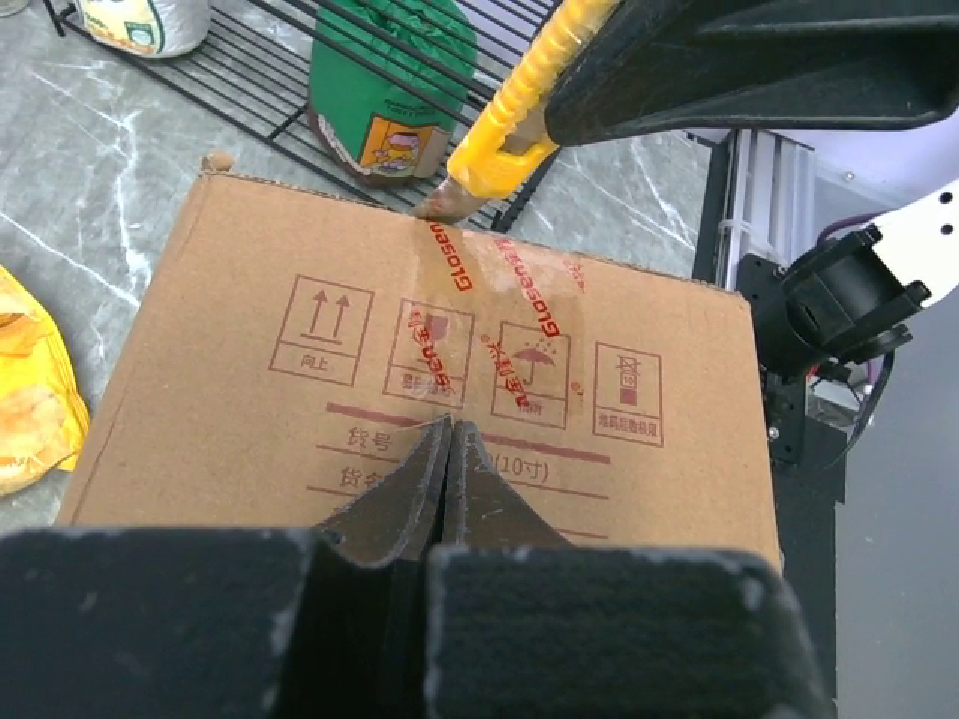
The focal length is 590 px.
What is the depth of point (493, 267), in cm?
17.8
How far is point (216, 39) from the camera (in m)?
0.53
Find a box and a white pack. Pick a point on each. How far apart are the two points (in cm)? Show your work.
Box: at (310, 325), depth ~ 15.6 cm
White pack: at (152, 29), depth ~ 47.2 cm
Offset across the image ~ 34.3 cm
Depth offset = 47.2 - 15.6 = 31.6 cm
Distance = sqrt(offset across the image**2 + depth offset**2) = sqrt(34.3**2 + 31.6**2) = 46.6 cm
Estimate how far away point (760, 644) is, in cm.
3.0
